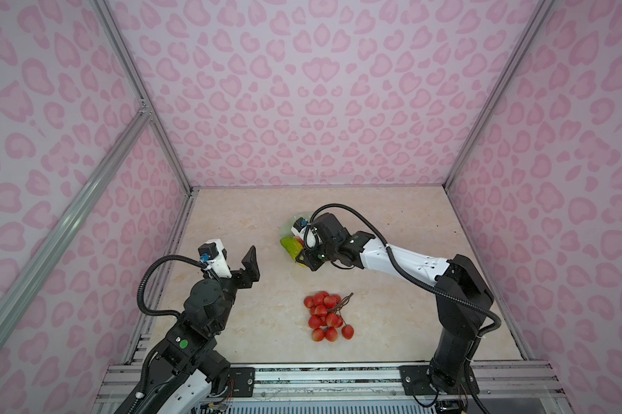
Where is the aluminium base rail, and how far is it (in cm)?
(366, 382), 76.0 cm
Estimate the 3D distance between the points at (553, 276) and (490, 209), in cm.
31.5
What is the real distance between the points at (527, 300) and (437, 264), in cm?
59.0
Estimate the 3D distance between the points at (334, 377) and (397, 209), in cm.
69.0
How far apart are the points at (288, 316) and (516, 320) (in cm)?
75.1
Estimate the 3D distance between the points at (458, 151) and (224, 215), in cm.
101.7
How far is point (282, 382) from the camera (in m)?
0.76
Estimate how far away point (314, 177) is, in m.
1.23
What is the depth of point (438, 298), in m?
0.48
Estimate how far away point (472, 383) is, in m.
0.74
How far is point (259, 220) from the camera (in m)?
1.12
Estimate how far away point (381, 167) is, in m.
1.20
